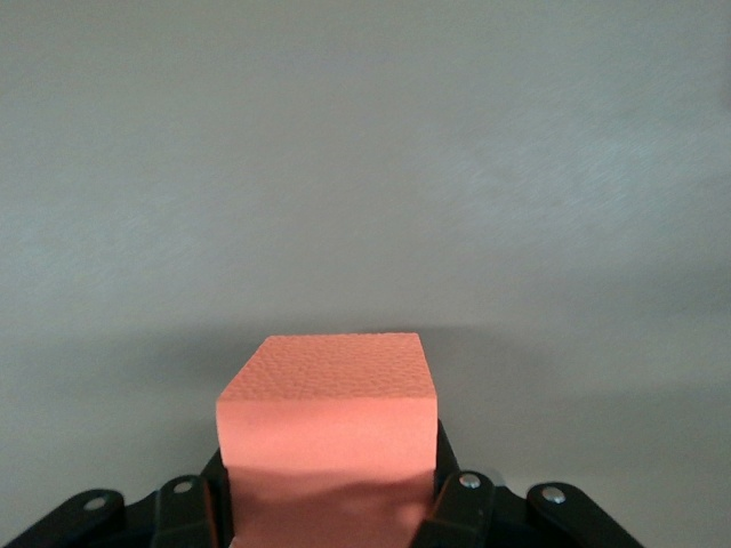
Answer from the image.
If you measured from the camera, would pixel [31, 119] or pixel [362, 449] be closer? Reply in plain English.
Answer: Pixel [362, 449] is closer.
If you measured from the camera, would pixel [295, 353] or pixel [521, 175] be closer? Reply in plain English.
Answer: Pixel [295, 353] is closer.
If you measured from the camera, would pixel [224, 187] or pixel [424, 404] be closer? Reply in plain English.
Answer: Pixel [424, 404] is closer.
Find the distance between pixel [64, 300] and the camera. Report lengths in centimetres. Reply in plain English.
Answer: Roughly 23.5 cm from the viewpoint.
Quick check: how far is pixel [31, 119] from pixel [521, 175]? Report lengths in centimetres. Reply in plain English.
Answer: Around 25.7 cm.
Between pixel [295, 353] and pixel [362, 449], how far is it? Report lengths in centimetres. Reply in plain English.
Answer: Estimated: 5.2 cm.
